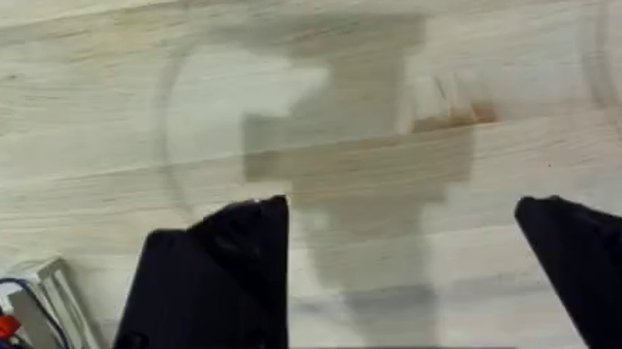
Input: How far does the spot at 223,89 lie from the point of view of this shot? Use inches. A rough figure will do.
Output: 17
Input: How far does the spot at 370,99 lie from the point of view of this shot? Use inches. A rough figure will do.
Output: 17
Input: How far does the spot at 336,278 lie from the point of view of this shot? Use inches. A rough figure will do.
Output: 18
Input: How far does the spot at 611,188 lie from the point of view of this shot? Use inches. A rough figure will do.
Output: 18
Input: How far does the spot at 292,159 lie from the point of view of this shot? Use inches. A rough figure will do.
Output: 18
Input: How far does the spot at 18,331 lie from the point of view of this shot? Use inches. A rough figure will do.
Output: 17
